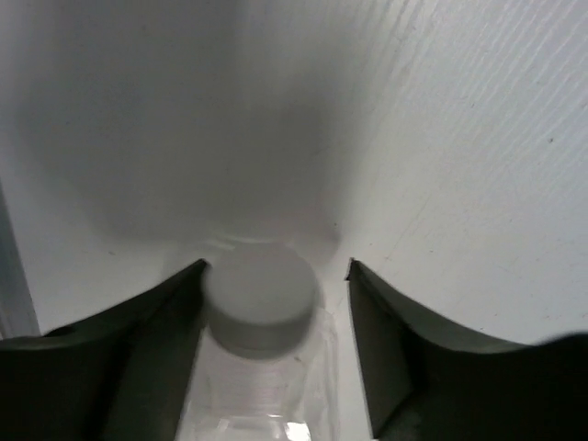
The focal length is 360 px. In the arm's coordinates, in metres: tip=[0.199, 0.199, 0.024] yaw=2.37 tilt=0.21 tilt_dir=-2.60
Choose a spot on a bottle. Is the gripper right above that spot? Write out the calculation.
Bottle: pixel (287, 385)
Going straight down, the gripper lands at: (278, 241)
Gap right in the picture: about 0.003 m
Gap up in the picture: about -0.117 m
Picture right, in the arm's axes = (cos(yaw), sin(yaw)) = (cos(2.37), sin(2.37)) = (-0.717, 0.697)
Picture up, in the arm's axes = (-sin(yaw), cos(yaw)) = (-0.697, -0.717)
Move = gap right * picture right + gap up * picture up = 0.003 * (-0.717, 0.697) + (-0.117) * (-0.697, -0.717) = (0.079, 0.086) m
New position = tip + move = (0.199, 0.199) + (0.079, 0.086) = (0.278, 0.285) m
Distance to move = sqrt(0.079^2 + 0.086^2) = 0.117 m
Lined up (within 0.02 m)? 0.117 >= 0.02, so no
